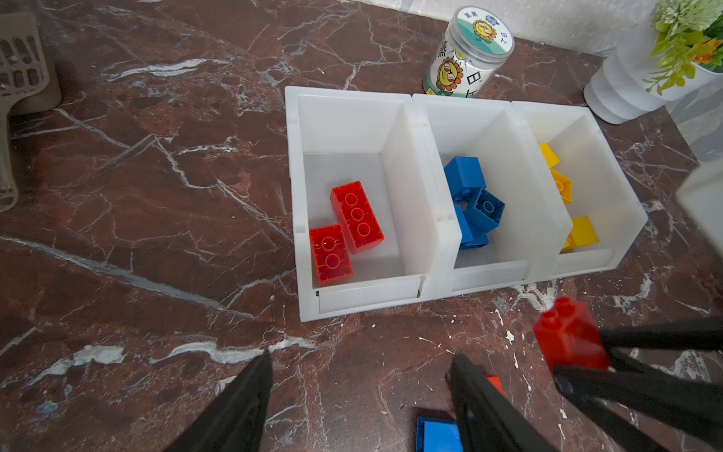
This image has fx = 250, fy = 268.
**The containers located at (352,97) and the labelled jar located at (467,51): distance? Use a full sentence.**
The distance from the containers located at (352,97) to the labelled jar located at (467,51) is 0.170 metres.

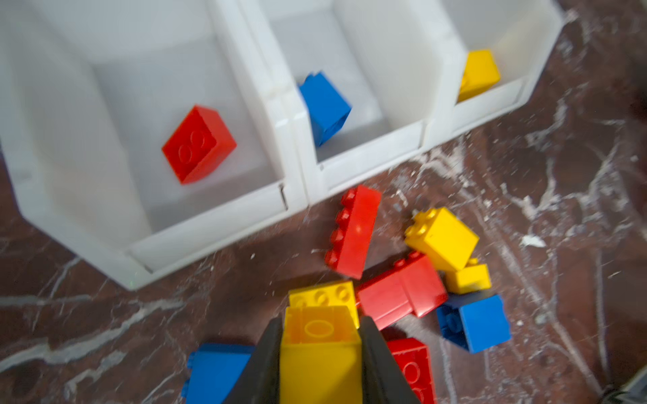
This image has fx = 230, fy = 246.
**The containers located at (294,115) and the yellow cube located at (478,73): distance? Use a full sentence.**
The distance from the containers located at (294,115) to the yellow cube located at (478,73) is 0.200 metres.

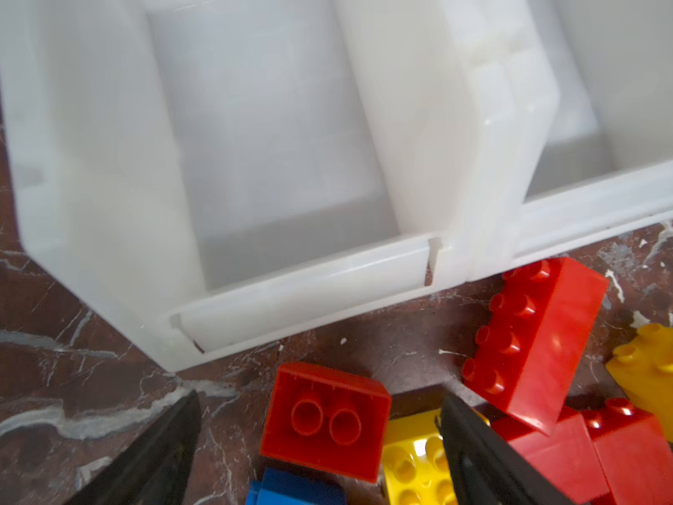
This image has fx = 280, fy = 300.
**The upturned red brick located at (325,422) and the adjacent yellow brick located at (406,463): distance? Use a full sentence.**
The distance from the upturned red brick located at (325,422) to the adjacent yellow brick located at (406,463) is 0.037 metres.

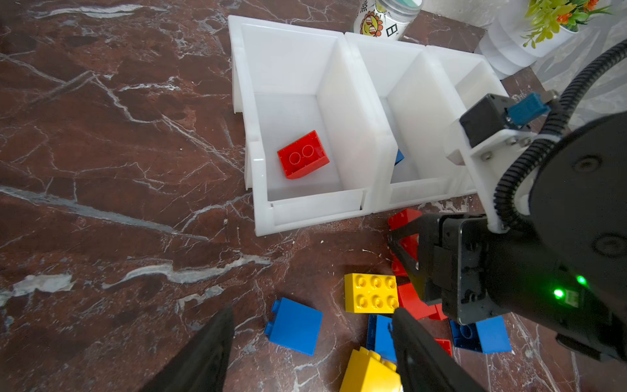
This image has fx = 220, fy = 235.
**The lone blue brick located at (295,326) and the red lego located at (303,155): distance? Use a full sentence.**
The distance from the lone blue brick located at (295,326) to the red lego located at (303,155) is 0.151 metres.

